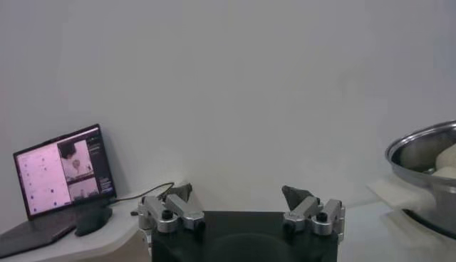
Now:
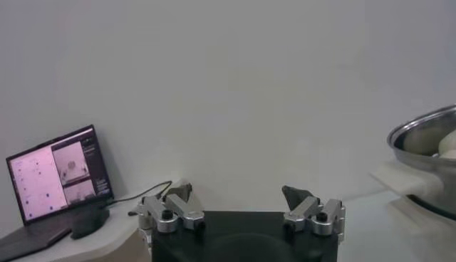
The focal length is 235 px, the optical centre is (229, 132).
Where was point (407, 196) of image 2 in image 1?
[403, 210]
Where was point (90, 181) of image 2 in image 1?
[93, 179]
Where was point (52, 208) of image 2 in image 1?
[56, 204]
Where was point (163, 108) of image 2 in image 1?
[168, 110]
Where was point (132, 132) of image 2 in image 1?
[137, 133]
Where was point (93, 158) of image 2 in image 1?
[98, 156]
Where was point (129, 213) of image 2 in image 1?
[131, 213]
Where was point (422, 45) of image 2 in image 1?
[425, 58]
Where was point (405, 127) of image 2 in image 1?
[403, 141]
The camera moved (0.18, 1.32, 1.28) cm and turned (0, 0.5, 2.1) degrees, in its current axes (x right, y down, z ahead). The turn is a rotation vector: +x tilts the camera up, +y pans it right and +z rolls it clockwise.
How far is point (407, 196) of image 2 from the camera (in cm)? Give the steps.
Match in image 1: (403, 210)
Lens distortion: small
Corrected for the turn = (403, 210) rotated by (0, -0.5, -2.1) degrees = (403, 203)
Disparity in y = 203 - 196 = 7 px, too small to triangulate
Estimated depth ~ 32.8 cm
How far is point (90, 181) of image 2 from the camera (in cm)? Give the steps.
Match in image 1: (93, 179)
Lens distortion: small
Corrected for the turn = (93, 179) rotated by (0, -0.5, -2.1) degrees = (92, 184)
Disparity in y = 184 - 181 = 3 px, too small to triangulate
Estimated depth ~ 75.9 cm
